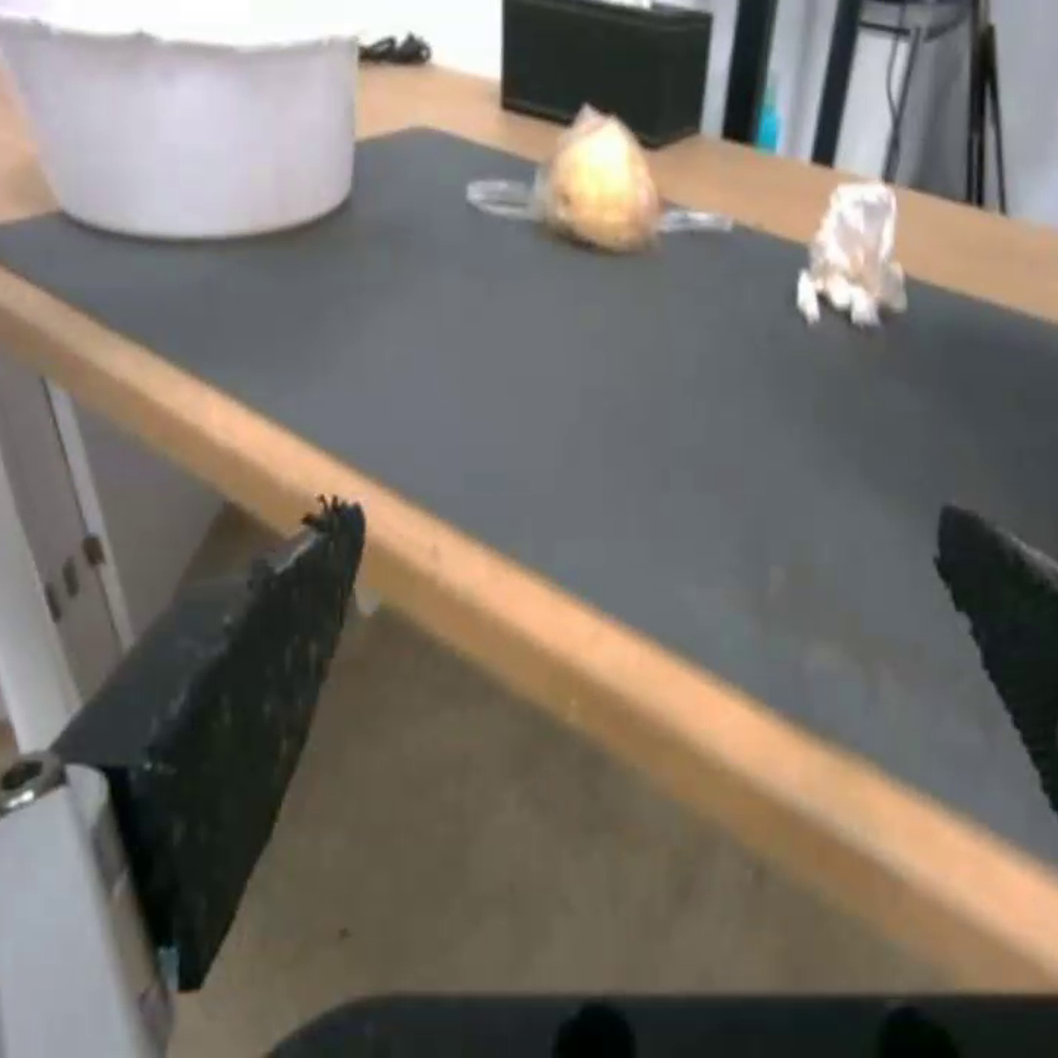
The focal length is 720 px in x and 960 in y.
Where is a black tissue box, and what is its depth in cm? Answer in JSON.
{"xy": [625, 60], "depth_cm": 71.9}
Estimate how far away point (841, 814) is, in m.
0.216
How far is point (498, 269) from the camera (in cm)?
46.9
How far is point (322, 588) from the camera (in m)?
0.111
